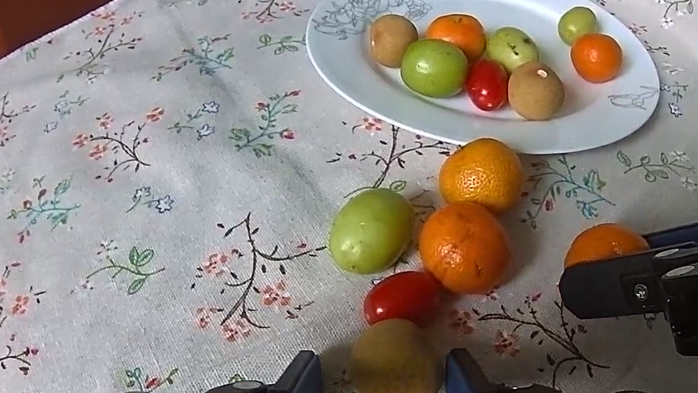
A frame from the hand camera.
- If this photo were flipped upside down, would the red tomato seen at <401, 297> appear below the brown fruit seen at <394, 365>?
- Yes
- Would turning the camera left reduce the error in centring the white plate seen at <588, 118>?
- No
